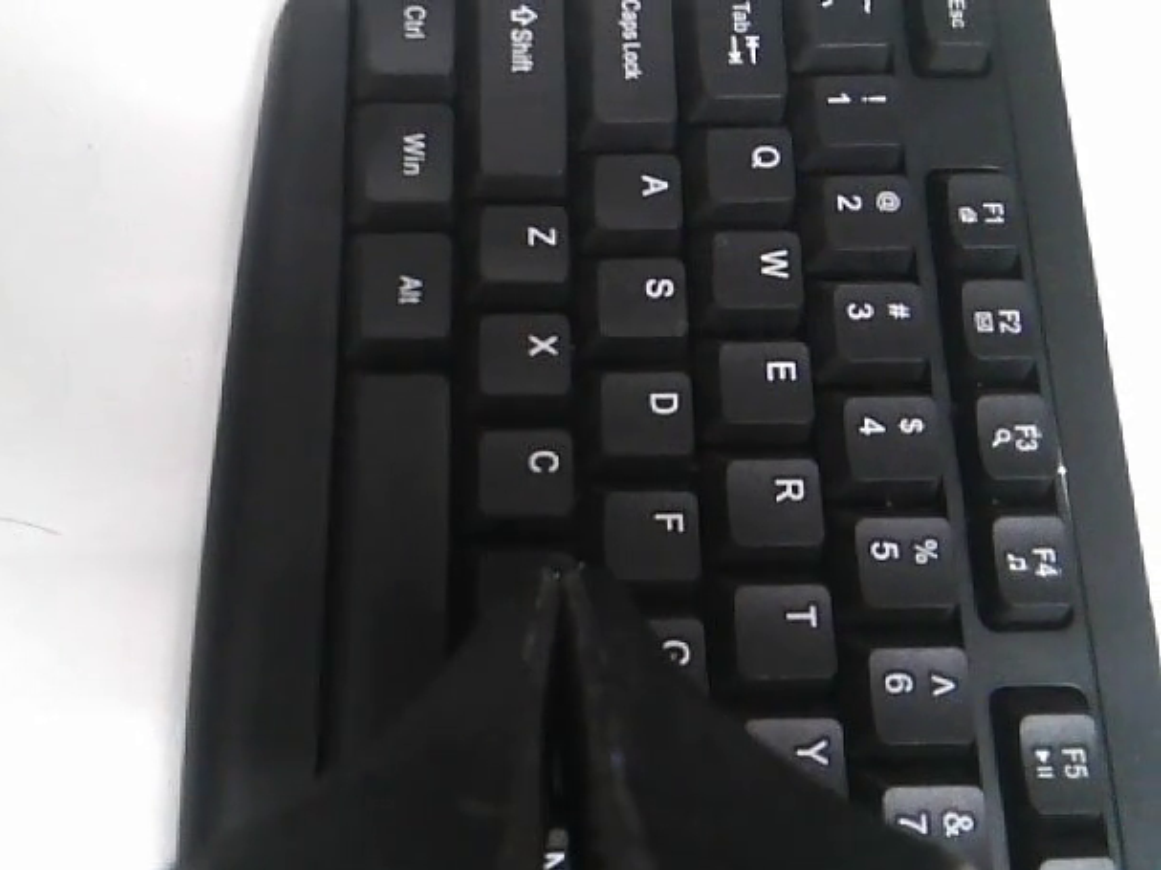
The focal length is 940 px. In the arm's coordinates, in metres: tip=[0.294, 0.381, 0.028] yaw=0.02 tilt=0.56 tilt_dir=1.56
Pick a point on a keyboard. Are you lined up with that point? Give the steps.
Keyboard: pixel (664, 308)
Where the gripper would land: (551, 675)
Offset right in the image ≈ 0.017 m
Offset up in the image ≈ 0.059 m
Image right, in the arm's axes = (cos(yaw), sin(yaw)) = (cos(0.02), sin(0.02)) = (1.000, 0.020)
Image up, in the arm's axes = (-sin(yaw), cos(yaw)) = (-0.020, 1.000)
Move = offset right × image right + offset up × image up = 0.017 × (1.000, 0.020) + 0.059 × (-0.020, 1.000) = (0.016, 0.059) m
New position = tip + move = (0.294, 0.381) + (0.016, 0.059) = (0.310, 0.440) m
Distance to move = √(0.016² + 0.059²) = 0.061 m
Lined up (within 0.02 m)? 0.061 ≥ 0.02, so no
